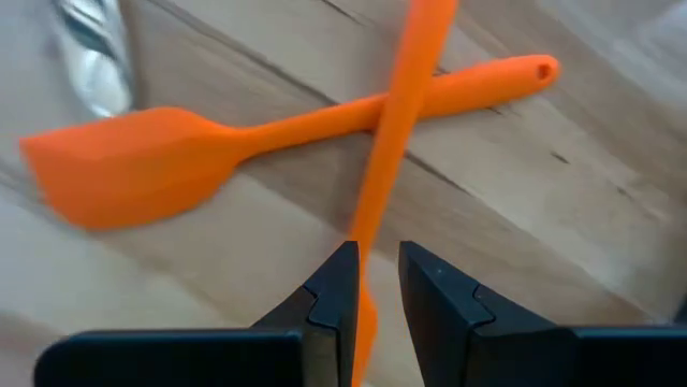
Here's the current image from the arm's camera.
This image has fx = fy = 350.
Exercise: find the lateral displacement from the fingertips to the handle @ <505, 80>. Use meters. right 0.055
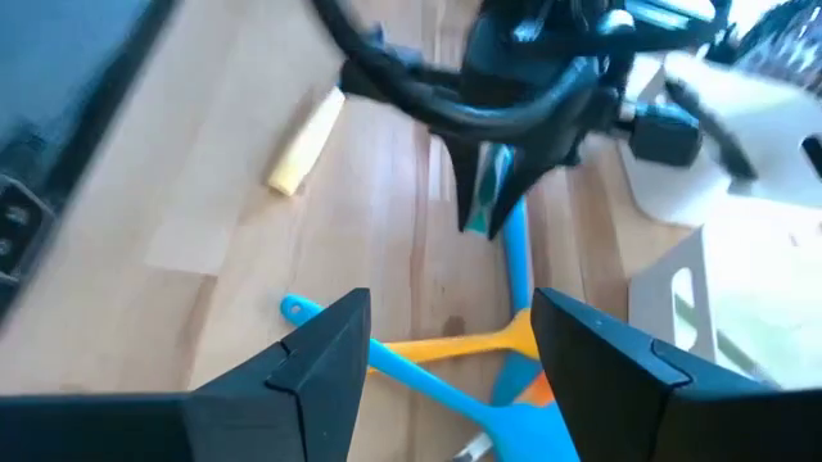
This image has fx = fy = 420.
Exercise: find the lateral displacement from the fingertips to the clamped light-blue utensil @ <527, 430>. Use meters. right 0.051
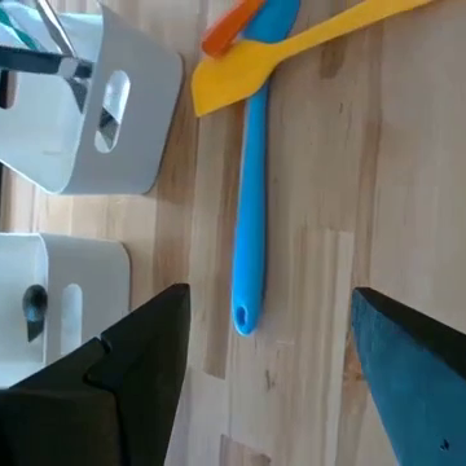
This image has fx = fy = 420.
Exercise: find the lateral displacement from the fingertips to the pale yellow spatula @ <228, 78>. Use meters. left 0.011
